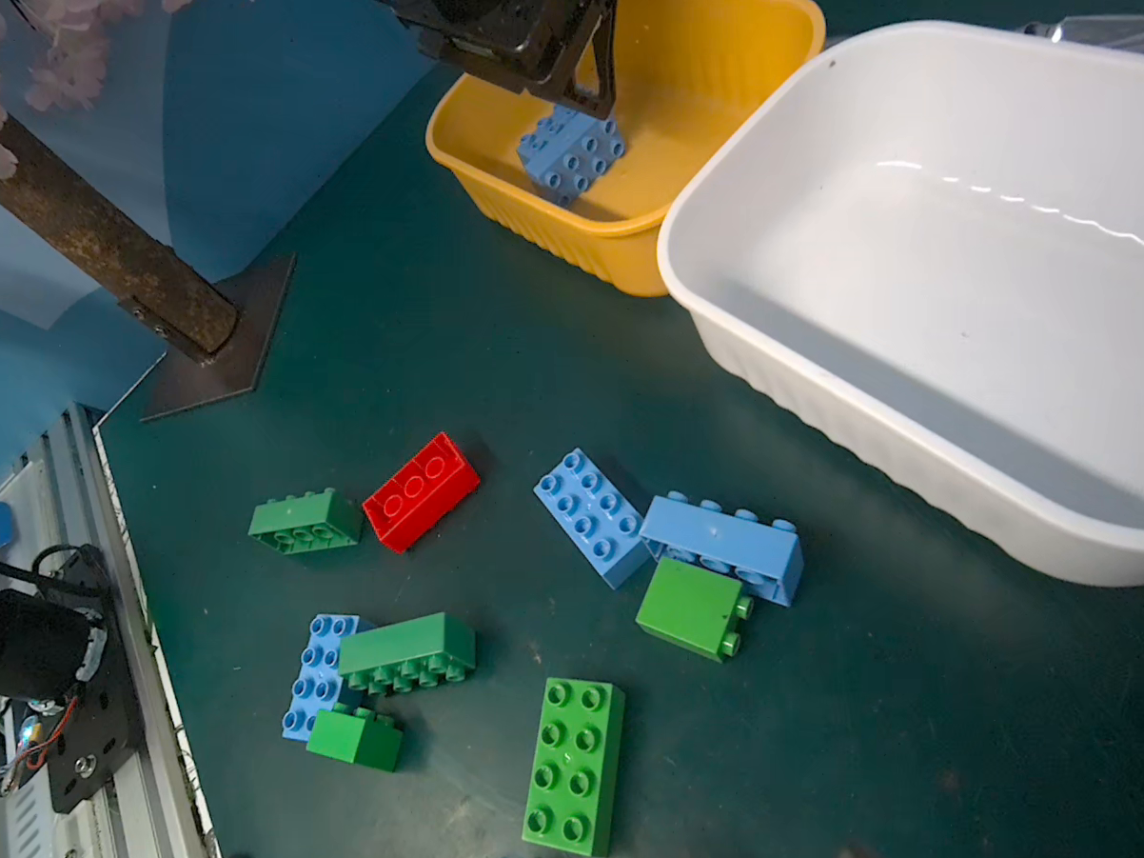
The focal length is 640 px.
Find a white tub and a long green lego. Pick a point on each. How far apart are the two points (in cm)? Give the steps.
White tub: pixel (1074, 271), depth ~ 27.8 cm
Long green lego: pixel (580, 708), depth ~ 27.6 cm
Offset across the image ~ 27.8 cm
Depth offset = 27.8 - 27.6 = 0.2 cm
Straight-line distance = sqrt(offset across the image**2 + depth offset**2) = sqrt(27.8**2 + 0.2**2) = 27.8 cm
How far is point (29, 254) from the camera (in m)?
0.57
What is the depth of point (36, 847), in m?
0.41
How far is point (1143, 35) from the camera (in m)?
0.30
